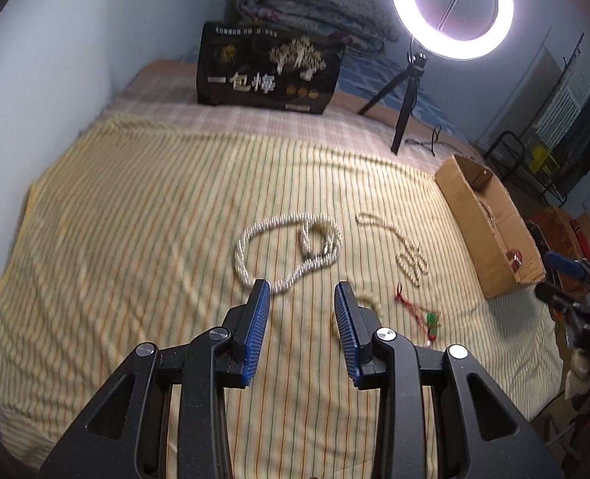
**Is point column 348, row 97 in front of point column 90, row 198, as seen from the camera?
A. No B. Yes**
A.

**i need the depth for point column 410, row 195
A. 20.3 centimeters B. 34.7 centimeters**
B.

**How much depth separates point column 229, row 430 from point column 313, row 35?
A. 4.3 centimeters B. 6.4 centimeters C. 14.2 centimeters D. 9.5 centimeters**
C.

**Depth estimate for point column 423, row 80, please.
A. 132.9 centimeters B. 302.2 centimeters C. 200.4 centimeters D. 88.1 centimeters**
A.

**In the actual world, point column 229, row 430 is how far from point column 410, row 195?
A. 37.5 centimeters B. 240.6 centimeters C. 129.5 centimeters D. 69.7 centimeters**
A.

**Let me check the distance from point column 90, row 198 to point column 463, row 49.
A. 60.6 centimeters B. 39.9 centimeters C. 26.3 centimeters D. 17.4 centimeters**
A.

